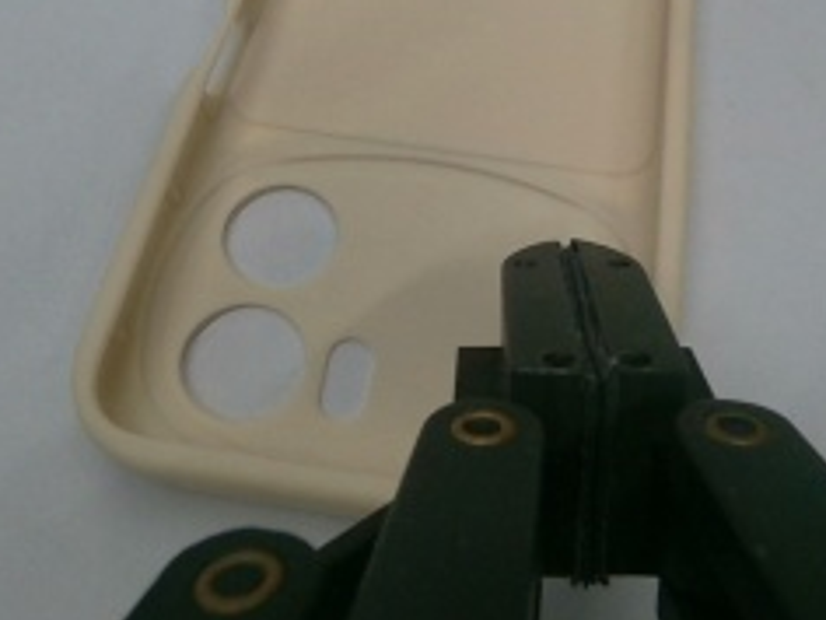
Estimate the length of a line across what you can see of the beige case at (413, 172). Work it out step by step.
Actual size ≈ 8.9 cm
Edge pixels: (156, 162), (684, 184)
Size in the image = sqrt((684 - 156)^2 + (184 - 162)^2) = 528 px
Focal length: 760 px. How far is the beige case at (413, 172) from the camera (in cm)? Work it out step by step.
Depth = focal length * actual size / size in the image = 760 * 8.9 / 528 = 12.8 cm
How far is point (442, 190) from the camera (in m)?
0.128
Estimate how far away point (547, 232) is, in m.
0.125
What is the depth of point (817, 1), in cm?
14.7
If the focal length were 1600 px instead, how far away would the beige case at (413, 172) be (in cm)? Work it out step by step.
Depth = focal length * actual size / size in the image = 1600 * 8.9 / 528 = 27.0 cm
